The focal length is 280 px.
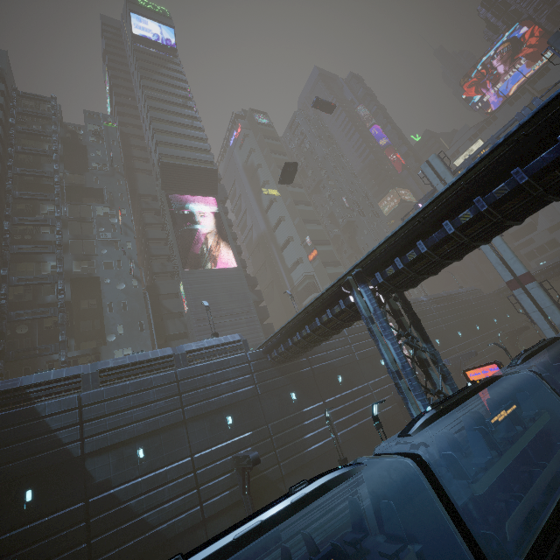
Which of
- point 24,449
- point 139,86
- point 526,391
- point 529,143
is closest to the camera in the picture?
point 529,143

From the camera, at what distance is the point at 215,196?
4875 cm

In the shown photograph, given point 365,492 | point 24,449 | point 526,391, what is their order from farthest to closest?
point 365,492, point 24,449, point 526,391

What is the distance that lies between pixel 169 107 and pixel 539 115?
56979mm

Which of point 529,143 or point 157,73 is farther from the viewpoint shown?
point 157,73

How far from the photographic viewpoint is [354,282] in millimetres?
17719

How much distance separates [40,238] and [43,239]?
0.90ft

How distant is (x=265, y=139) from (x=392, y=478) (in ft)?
271

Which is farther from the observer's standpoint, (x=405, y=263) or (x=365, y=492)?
(x=365, y=492)

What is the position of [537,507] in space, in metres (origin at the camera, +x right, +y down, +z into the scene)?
(8.18, 7.24, 8.89)

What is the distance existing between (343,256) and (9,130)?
6909 cm

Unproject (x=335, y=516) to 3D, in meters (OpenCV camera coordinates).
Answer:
(3.37, 14.37, 17.00)

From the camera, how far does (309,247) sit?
208 feet

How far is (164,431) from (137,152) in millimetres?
48416

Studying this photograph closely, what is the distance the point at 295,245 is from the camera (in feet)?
211

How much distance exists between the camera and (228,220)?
169ft

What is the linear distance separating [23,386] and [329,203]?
2845 inches

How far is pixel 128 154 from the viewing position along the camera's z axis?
4878 cm

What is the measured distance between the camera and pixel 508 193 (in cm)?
989

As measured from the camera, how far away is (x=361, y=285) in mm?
15406

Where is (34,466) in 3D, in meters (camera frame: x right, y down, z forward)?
(-13.73, 10.45, 15.66)

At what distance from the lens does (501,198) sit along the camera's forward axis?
10023 millimetres

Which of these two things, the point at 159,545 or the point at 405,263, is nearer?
the point at 405,263
